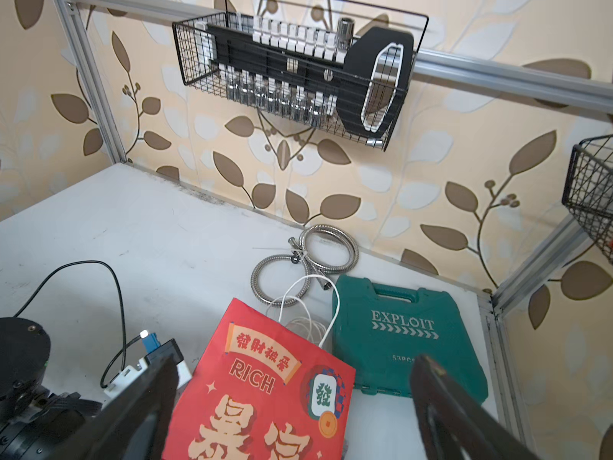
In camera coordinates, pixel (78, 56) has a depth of 65.0cm.
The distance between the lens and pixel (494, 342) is 53.8cm.
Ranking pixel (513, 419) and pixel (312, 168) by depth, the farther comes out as pixel (312, 168).
